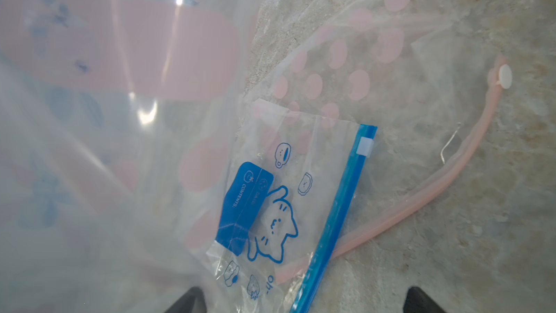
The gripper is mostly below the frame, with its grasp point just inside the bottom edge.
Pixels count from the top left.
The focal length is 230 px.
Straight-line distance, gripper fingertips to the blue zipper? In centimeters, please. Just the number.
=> 14.5
